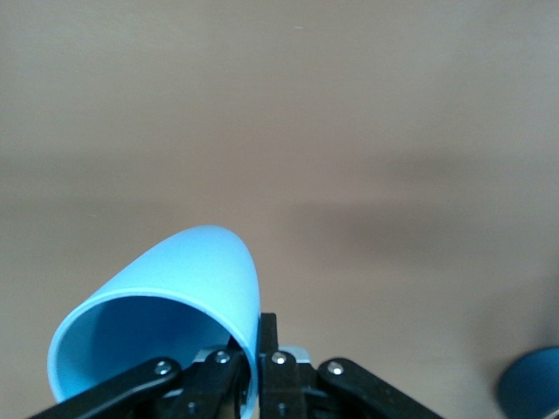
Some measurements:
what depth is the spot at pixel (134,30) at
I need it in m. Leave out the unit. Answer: 0.351
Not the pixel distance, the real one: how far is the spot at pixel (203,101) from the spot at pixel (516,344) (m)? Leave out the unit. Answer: 0.533
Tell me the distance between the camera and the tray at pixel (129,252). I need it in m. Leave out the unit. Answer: not in frame
